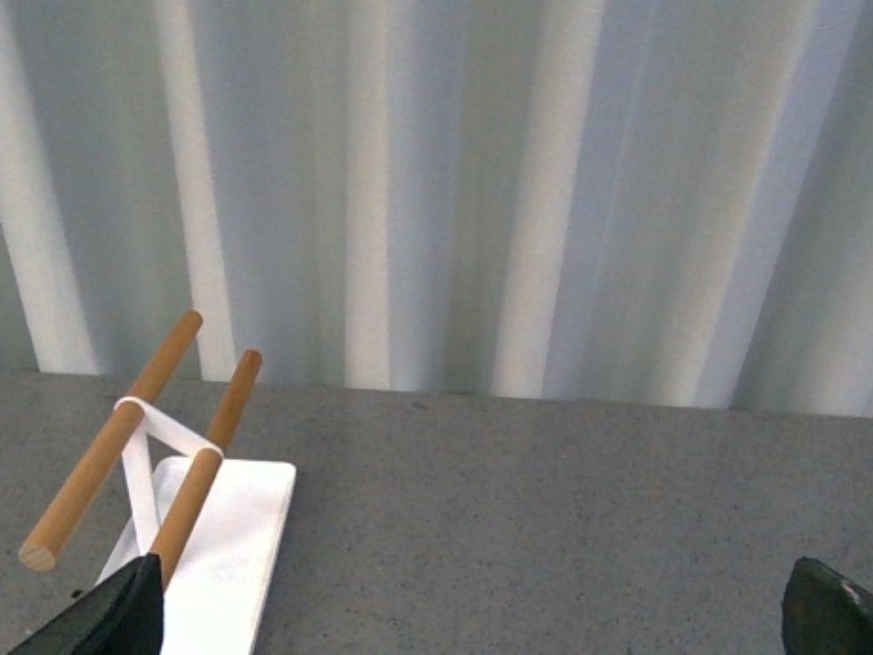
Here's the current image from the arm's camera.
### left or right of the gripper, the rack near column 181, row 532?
left

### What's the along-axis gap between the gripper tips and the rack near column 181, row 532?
about 0.201 m

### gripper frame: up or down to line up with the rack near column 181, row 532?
down

